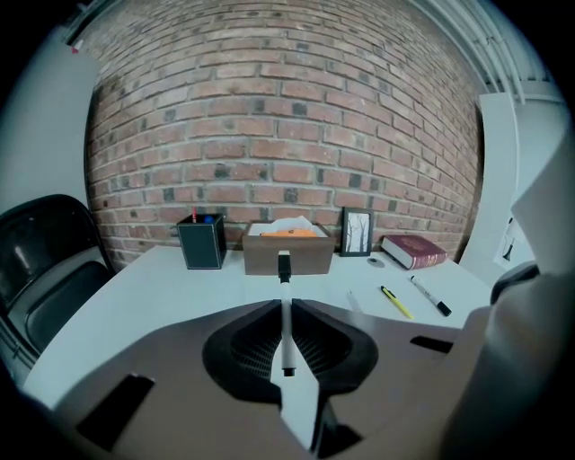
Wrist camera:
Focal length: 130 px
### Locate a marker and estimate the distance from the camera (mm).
[288, 346], 76 millimeters

